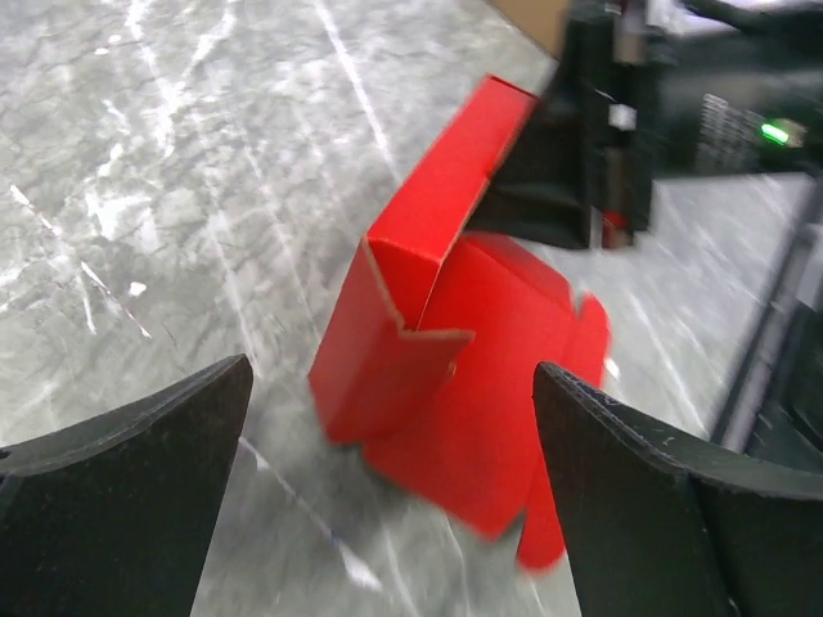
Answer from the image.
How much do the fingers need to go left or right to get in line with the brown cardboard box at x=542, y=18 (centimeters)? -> 9.8 centimetres to the right
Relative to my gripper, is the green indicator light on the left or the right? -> right
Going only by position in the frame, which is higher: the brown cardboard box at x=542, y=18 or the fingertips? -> the brown cardboard box at x=542, y=18
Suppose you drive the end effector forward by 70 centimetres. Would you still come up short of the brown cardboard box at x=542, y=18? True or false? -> false
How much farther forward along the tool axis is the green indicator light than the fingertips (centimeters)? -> around 7.9 centimetres
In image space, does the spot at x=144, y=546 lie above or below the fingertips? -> below
